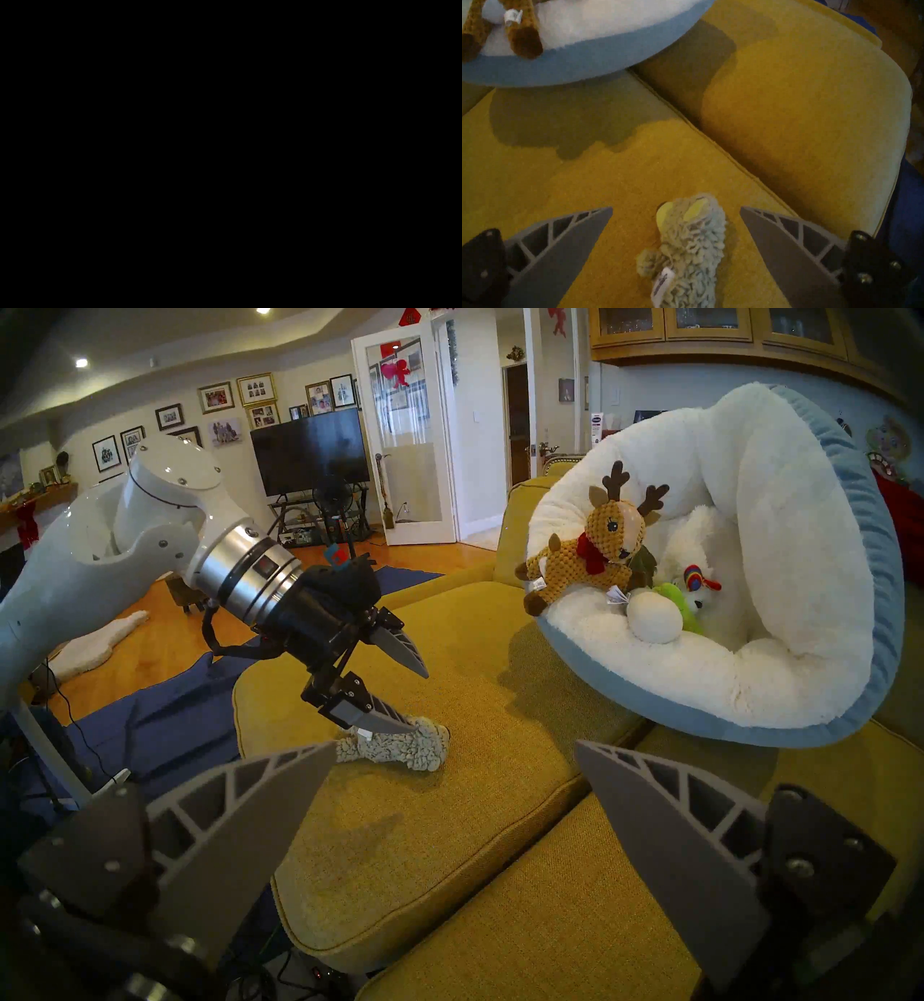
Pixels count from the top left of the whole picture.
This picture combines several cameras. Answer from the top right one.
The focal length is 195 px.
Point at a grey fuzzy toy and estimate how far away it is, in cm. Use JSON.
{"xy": [686, 271], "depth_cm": 12.7}
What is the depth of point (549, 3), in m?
0.164
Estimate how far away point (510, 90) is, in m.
0.295
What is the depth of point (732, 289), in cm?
16.1
